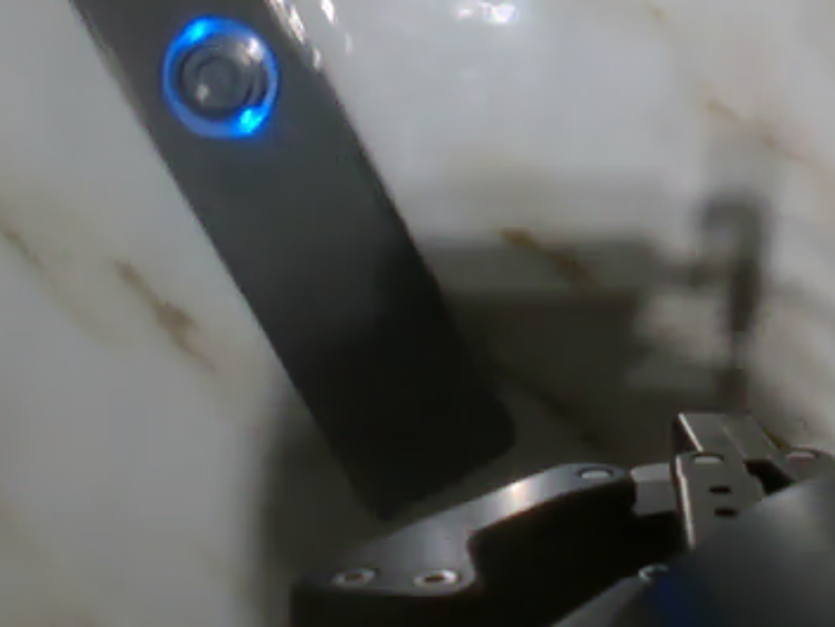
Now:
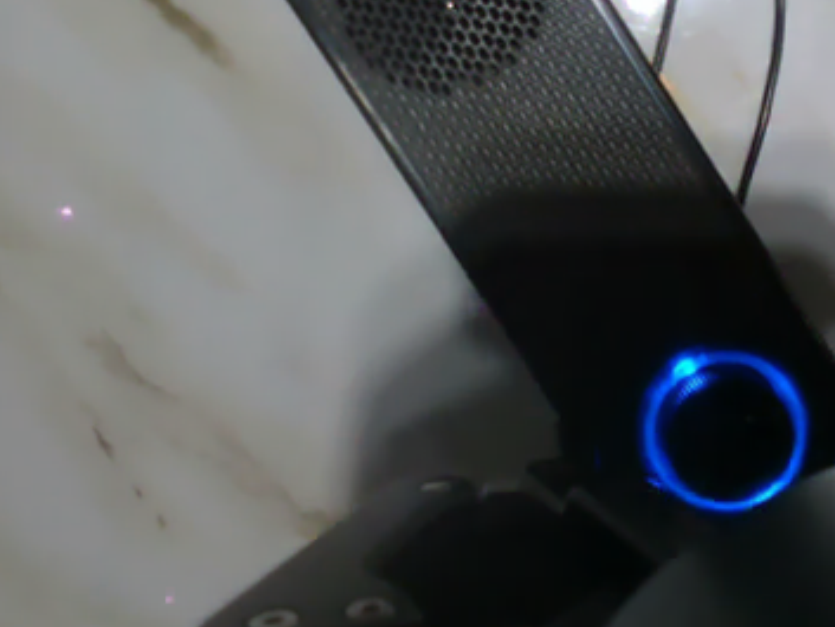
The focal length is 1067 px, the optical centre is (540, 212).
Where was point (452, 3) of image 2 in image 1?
out of view
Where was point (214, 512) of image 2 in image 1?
out of view
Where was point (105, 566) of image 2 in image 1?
out of view
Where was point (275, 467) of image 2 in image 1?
out of view
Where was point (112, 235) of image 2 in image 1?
out of view
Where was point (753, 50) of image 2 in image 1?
out of view
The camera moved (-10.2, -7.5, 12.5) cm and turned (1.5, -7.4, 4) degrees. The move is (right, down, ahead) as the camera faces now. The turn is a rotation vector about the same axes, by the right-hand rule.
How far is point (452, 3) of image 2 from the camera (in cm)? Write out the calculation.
Match in image 1: out of view, so can't triangulate
Depth ≈ 22.9 cm
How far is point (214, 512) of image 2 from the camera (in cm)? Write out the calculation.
Match in image 1: out of view, so can't triangulate
Depth ≈ 30.7 cm
